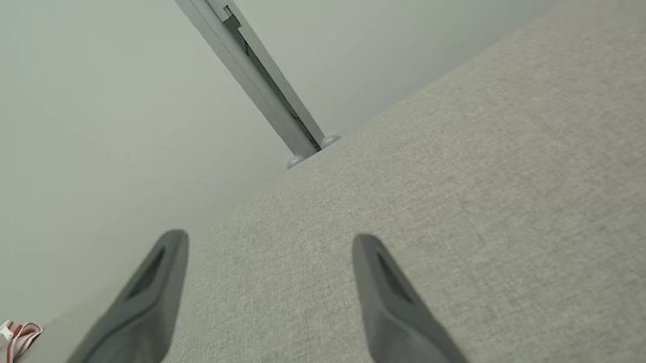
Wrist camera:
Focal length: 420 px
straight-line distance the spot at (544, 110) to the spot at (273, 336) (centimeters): 21
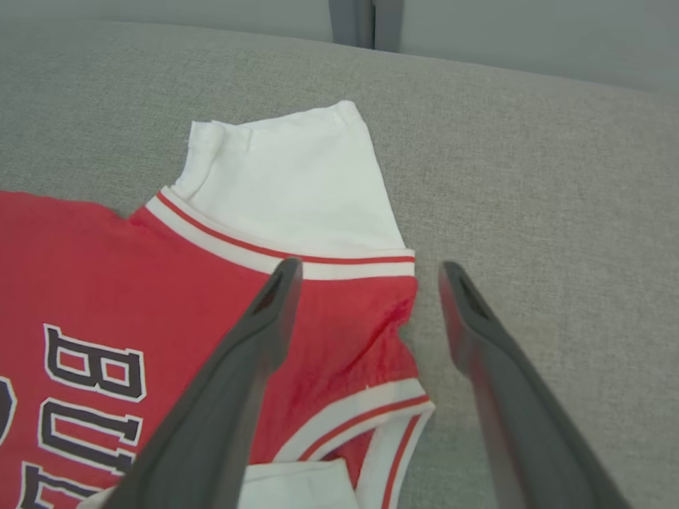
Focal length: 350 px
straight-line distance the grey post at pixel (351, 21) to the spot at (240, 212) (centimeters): 44
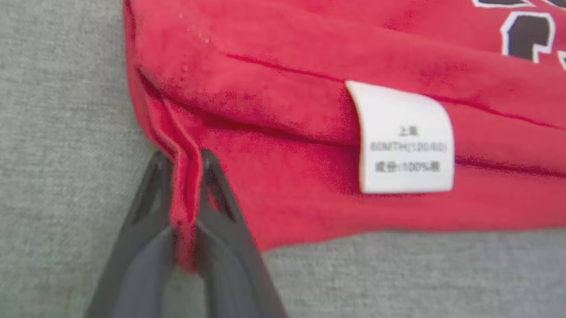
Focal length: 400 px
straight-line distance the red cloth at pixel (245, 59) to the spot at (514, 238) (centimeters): 10
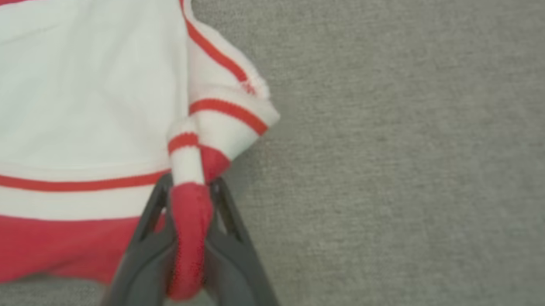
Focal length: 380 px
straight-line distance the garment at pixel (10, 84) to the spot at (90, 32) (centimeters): 4
